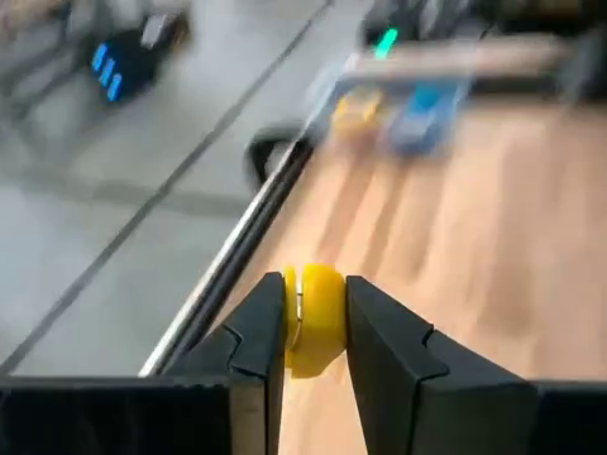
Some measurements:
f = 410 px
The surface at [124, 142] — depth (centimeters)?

275.3 cm

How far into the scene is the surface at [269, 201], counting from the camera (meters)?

0.519 m

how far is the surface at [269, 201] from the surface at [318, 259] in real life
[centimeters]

11.5 cm

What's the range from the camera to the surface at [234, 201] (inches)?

79.6 in

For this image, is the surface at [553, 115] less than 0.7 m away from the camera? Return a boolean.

true

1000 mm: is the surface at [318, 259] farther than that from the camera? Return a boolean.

false

